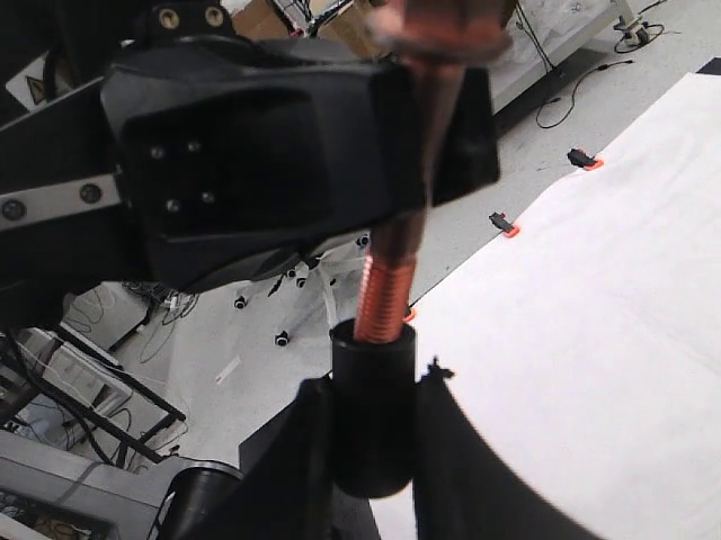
distance pixel (408, 140) to the sleeve at (372, 394) (cm)	4.8
line length pixel (507, 470) to pixel (492, 465) (cm)	0.2
shallower of the sleeve at (372, 394) and pixel (507, 470)	pixel (507, 470)
Distance (pixel (543, 170), pixel (319, 424)) (cm)	231.7
pixel (319, 424) or pixel (134, 395) in front	pixel (319, 424)
